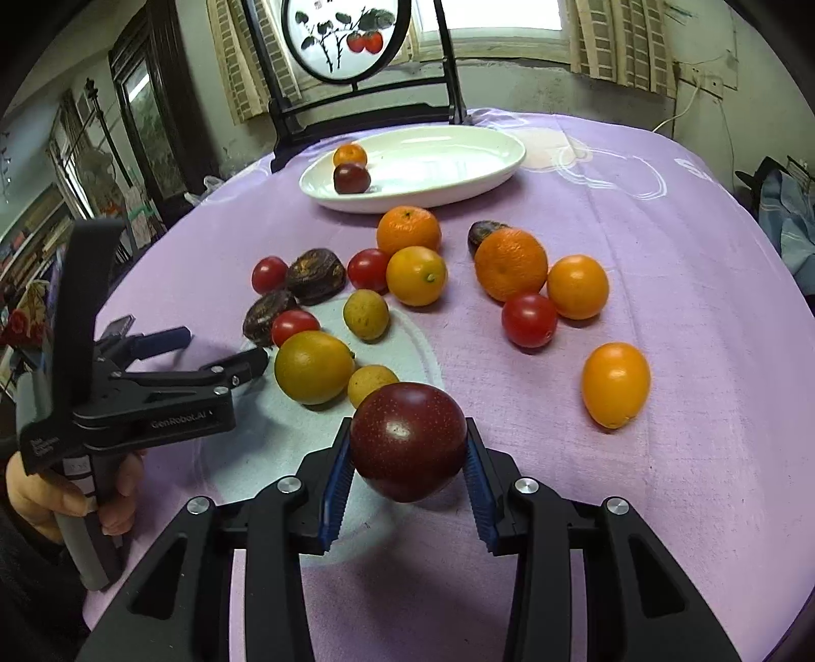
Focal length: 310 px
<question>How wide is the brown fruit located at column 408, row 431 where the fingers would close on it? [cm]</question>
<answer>about 3.8 centimeters</answer>
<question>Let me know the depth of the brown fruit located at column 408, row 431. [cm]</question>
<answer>about 9.2 centimeters</answer>
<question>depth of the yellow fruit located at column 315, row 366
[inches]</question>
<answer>about 5.7 inches</answer>
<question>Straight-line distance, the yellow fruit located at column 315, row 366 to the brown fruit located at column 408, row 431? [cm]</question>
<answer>about 7.0 centimeters</answer>
